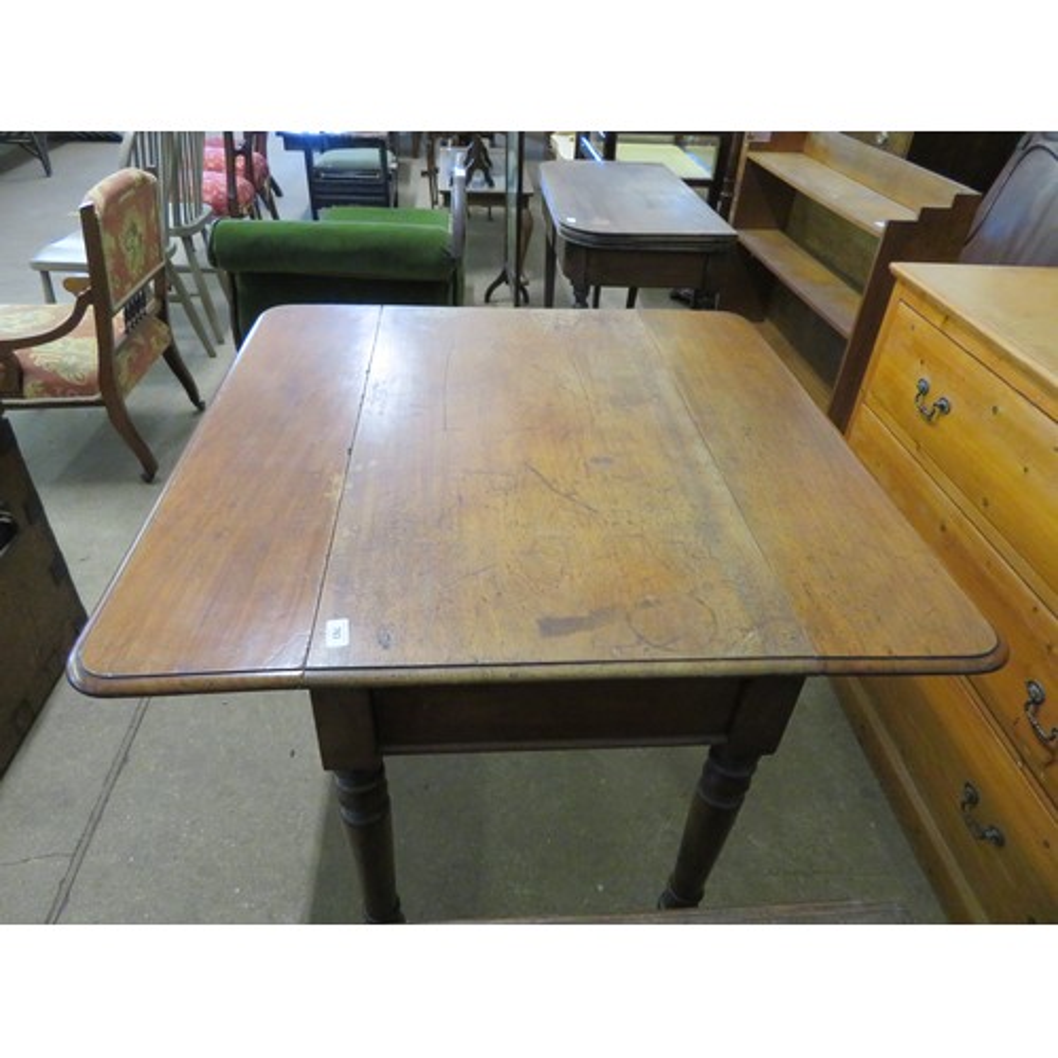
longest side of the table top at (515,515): 1.14 m
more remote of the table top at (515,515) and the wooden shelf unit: the wooden shelf unit
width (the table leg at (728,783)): 0.08 m
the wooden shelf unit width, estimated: 0.73 m
